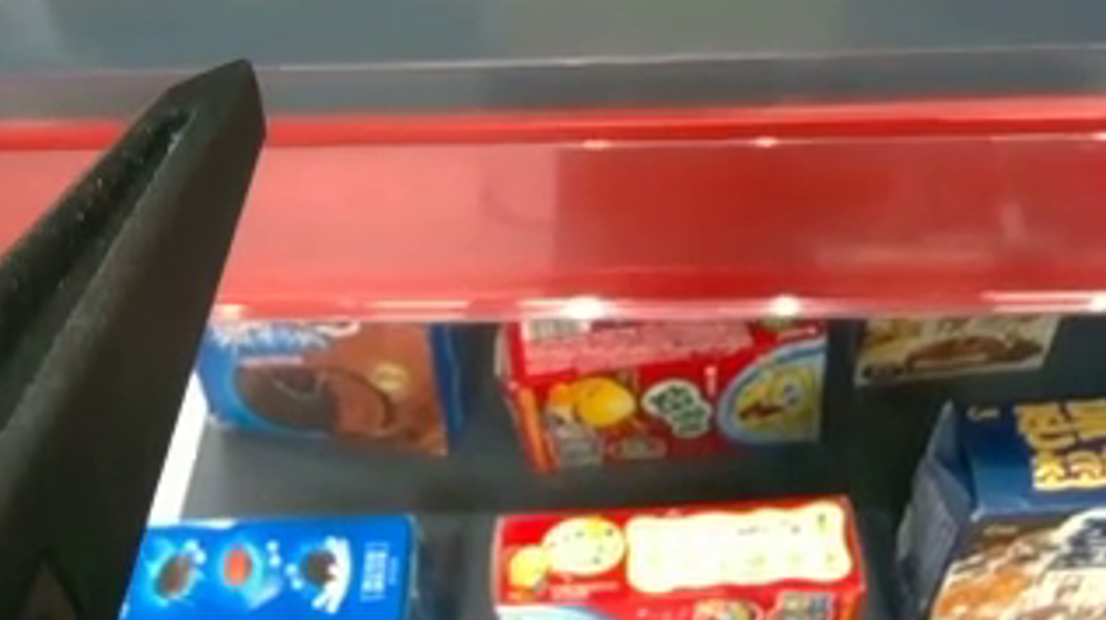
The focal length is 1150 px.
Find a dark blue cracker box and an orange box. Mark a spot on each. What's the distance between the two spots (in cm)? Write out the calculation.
Dark blue cracker box: pixel (278, 604), depth ≈ 45.0 cm
Orange box: pixel (673, 586), depth ≈ 45.3 cm
Offset across the image ≈ 15.6 cm
Depth offset = 45.3 - 45.0 = 0.3 cm
Total distance = √(offset across the image² + depth offset²) = √(15.6² + 0.3²) = 15.6 cm
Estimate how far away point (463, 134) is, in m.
0.202
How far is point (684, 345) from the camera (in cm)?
50.7
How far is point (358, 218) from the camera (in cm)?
20.9
